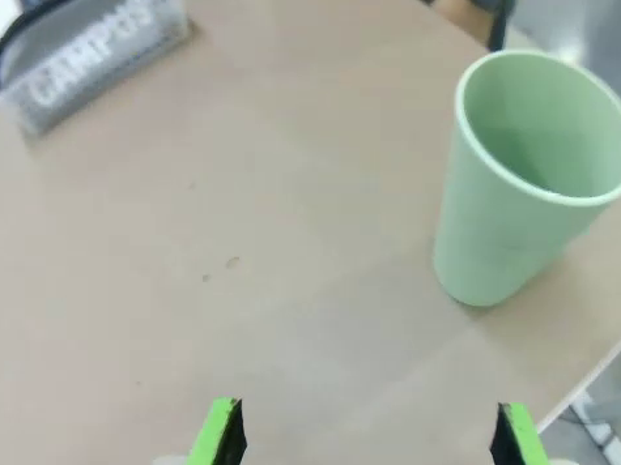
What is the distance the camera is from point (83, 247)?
36.1 centimetres

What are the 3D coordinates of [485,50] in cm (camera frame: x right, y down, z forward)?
(16.9, -18.2, 42.1)

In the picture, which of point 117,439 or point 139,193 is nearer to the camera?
point 117,439

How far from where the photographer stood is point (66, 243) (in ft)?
1.199

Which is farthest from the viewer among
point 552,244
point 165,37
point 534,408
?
point 165,37

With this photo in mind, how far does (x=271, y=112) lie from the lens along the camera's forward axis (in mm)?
402

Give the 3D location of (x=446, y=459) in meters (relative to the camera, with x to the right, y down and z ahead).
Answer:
(0.085, 0.143, 0.267)

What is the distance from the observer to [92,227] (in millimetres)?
369

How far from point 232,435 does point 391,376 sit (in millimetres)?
190

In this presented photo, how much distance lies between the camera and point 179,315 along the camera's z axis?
1.073 ft

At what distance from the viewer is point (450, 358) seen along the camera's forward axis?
29.6 cm

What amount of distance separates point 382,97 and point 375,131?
0.130ft

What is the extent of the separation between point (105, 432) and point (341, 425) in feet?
0.550

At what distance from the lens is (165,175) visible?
1.260 feet

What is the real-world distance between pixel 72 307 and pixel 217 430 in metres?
0.276

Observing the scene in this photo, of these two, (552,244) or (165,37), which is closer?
(552,244)

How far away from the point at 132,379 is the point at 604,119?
0.333 metres

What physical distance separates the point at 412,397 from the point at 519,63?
21.0cm

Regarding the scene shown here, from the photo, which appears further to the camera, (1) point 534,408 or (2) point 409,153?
(2) point 409,153

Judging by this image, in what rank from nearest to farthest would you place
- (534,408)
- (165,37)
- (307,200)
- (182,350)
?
1. (534,408)
2. (182,350)
3. (307,200)
4. (165,37)

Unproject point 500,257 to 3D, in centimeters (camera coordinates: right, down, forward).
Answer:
(9.7, 1.2, 22.9)

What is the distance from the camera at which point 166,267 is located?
345 mm

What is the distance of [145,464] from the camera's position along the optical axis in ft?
0.919
